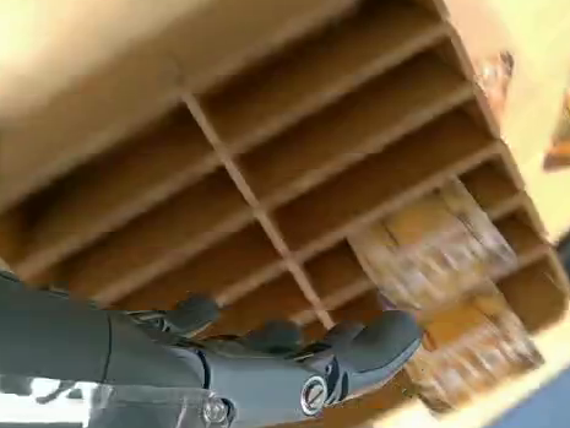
The spot at column 516, row 27 further away than the spot at column 224, row 212? Yes or no? yes
How far into the scene is the spot at column 451, row 383, counting from the camera? 22.4 cm
Which is nearer to us in this shot, the spot at column 564, row 48 or the spot at column 427, row 285? the spot at column 427, row 285
